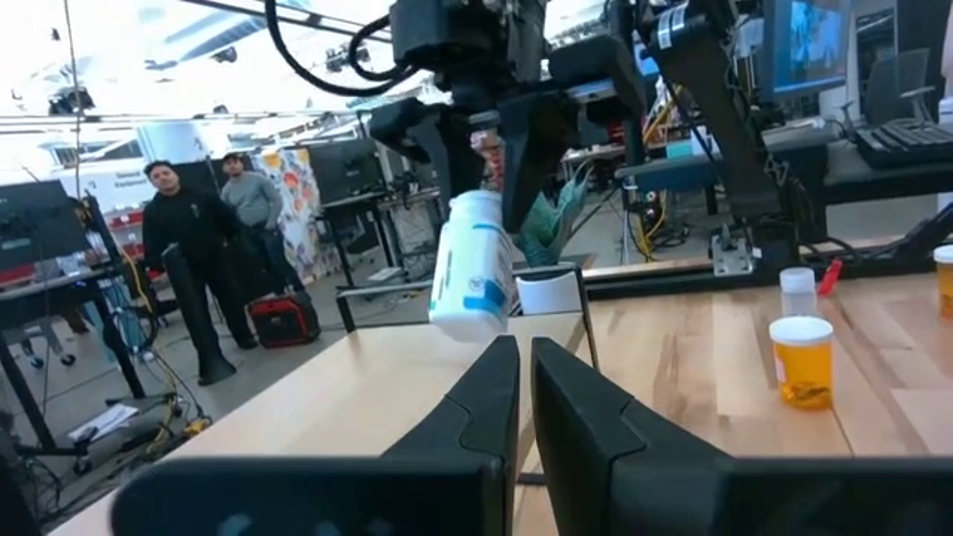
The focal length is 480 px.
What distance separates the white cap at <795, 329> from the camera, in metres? 0.349
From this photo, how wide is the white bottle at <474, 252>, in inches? 1.5
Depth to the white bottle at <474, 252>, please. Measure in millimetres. 250
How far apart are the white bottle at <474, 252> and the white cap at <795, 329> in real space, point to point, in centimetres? 25.9
